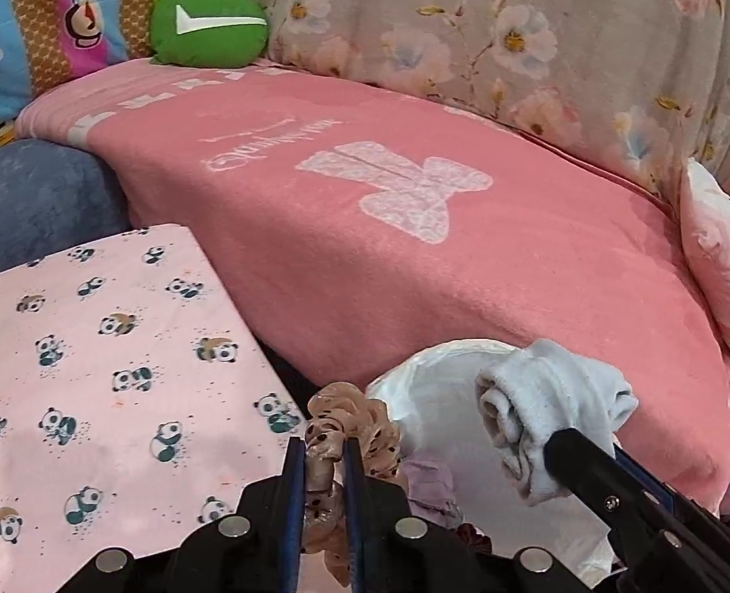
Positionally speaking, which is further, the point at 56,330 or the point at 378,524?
the point at 56,330

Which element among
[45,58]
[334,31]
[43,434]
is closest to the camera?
[43,434]

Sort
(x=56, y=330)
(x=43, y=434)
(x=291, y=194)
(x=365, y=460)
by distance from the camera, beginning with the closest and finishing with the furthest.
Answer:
(x=365, y=460) < (x=43, y=434) < (x=56, y=330) < (x=291, y=194)

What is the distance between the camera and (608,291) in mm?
448

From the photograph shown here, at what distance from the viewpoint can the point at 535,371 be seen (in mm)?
146

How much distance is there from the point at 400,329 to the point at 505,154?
19.08 inches

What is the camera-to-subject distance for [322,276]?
459mm

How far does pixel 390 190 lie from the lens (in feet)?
1.623

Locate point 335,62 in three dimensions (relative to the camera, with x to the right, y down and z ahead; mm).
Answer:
(-67, -669, 1009)

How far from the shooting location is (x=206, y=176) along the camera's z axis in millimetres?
478

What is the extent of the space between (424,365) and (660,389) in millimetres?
277

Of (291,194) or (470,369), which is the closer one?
(470,369)

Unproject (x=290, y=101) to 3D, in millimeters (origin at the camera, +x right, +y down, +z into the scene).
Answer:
(-140, -400, 745)

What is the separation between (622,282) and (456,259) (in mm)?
263

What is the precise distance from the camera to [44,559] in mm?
155

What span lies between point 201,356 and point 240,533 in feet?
0.869

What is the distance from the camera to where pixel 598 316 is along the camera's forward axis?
40.7cm

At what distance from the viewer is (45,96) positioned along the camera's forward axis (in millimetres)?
669

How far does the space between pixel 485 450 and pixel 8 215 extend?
78.6cm

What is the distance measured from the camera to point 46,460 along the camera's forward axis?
0.677ft

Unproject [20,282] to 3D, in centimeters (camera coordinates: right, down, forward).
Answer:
(-37.2, -2.9, 32.5)

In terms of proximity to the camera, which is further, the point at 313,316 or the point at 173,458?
the point at 313,316

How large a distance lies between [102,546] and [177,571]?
0.209 m
